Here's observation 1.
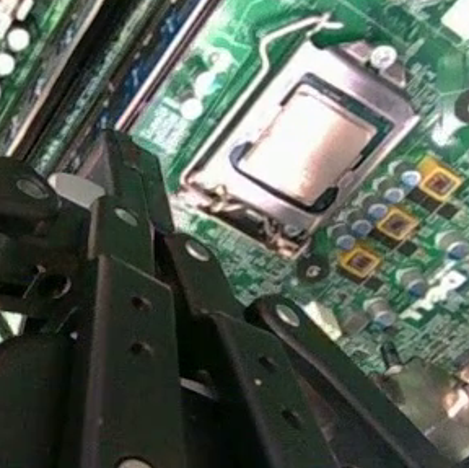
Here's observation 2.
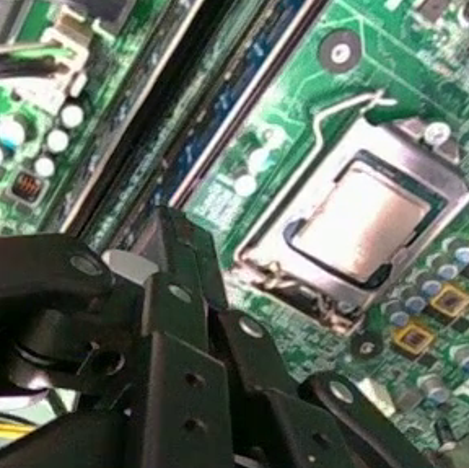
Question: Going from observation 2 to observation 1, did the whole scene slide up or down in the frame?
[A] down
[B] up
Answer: [B] up

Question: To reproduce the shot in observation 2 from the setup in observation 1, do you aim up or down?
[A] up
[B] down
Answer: [A] up

